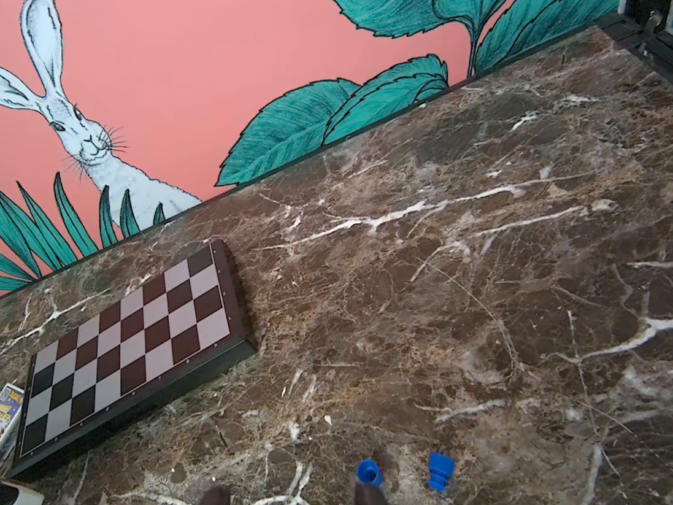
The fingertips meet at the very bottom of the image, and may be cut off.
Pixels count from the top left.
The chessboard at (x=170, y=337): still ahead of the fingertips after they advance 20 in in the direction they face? No
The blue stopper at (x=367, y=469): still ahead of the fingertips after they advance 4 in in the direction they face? Yes
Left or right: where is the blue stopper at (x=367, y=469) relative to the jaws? right
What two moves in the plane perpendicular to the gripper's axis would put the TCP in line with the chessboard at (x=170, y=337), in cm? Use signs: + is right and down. [-12, 16]
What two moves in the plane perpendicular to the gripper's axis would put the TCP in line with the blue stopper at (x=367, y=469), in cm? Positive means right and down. [6, 16]
